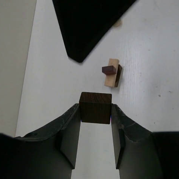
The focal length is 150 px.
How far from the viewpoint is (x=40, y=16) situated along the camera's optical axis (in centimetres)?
60.4

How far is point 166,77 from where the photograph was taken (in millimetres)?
362

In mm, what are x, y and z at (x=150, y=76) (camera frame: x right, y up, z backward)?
(163, 36, -380)

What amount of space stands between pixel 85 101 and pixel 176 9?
0.409 meters

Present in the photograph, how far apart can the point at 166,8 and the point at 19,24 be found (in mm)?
495

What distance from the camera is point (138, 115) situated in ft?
1.240

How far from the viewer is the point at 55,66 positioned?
0.527 metres

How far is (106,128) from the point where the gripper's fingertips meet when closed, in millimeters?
280

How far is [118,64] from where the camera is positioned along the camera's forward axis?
390 mm

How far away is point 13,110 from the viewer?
54.3 centimetres

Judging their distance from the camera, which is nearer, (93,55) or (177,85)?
(177,85)

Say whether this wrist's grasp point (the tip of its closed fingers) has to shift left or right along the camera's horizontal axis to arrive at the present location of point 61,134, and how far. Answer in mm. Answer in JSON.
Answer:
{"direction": "left", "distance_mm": 21}

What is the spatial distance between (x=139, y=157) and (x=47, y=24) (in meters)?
0.623

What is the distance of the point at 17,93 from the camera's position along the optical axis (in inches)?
21.84

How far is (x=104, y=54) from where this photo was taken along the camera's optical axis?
0.450 meters

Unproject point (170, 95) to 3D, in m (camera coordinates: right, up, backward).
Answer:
(0.203, -0.015, -0.351)

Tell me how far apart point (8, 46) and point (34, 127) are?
0.290m

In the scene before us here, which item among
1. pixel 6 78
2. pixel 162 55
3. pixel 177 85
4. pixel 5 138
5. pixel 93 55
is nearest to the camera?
pixel 5 138

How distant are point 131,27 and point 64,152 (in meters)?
0.428

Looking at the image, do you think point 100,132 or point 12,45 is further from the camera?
point 12,45

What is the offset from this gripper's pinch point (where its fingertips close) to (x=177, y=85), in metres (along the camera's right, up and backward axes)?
(0.213, 0.027, -0.198)

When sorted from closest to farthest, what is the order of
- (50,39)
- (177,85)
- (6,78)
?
(177,85) < (6,78) < (50,39)

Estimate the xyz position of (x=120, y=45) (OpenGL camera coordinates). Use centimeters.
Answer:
(9.2, 13.2, -43.2)

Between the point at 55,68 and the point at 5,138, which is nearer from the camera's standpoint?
the point at 5,138

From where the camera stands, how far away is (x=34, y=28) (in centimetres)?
60.6

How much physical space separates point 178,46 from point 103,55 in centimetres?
20.7

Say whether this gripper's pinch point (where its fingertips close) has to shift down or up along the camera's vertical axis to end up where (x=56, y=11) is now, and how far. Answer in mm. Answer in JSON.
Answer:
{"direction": "up", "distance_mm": 68}
